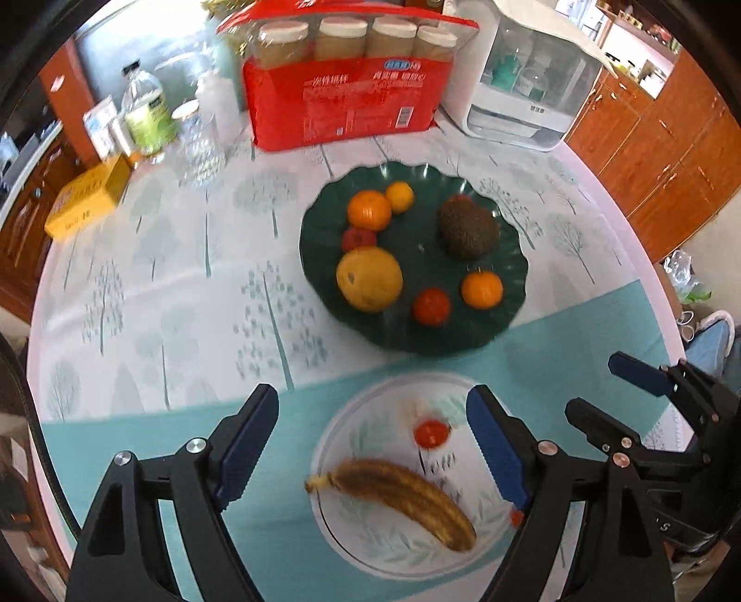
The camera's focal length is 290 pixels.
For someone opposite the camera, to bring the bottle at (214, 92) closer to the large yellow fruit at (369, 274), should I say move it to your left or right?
left
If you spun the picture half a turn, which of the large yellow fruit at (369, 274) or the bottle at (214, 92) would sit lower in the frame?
the bottle
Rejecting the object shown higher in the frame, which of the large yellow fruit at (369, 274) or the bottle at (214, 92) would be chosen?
the large yellow fruit
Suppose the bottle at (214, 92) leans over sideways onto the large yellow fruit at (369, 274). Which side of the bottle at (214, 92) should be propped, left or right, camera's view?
right
